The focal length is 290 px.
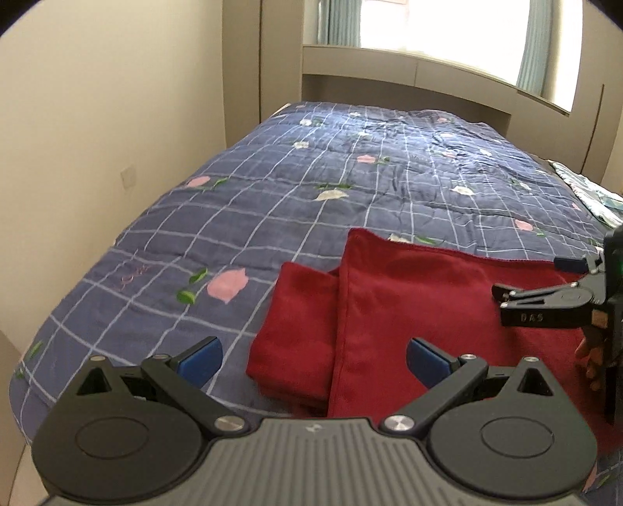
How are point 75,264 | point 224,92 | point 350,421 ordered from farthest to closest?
point 224,92 → point 75,264 → point 350,421

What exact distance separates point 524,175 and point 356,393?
0.823 metres

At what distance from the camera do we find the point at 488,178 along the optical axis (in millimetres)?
582

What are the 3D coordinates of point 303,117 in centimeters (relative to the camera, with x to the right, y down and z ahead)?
(-4.1, -52.0, 89.1)

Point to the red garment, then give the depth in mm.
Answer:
(408,311), 257 mm

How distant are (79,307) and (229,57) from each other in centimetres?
192.1

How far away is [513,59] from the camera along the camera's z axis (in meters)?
1.414

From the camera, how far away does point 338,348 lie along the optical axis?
0.215m

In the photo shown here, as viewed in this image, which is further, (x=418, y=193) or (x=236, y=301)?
(x=418, y=193)

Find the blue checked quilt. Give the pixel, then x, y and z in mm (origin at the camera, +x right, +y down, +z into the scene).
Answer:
(273,187), at (-70, -138, 466)

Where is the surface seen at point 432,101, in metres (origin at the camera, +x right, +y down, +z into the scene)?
(0.765, -1.098, 1.533)

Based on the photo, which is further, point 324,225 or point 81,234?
point 81,234

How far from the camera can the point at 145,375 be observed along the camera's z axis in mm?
80

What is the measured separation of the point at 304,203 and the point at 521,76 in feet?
7.728

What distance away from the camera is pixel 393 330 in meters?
0.242

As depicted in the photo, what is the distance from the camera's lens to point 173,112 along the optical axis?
4.080ft

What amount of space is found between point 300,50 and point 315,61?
0.404 ft

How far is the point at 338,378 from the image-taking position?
7.53 inches

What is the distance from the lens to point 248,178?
491 millimetres
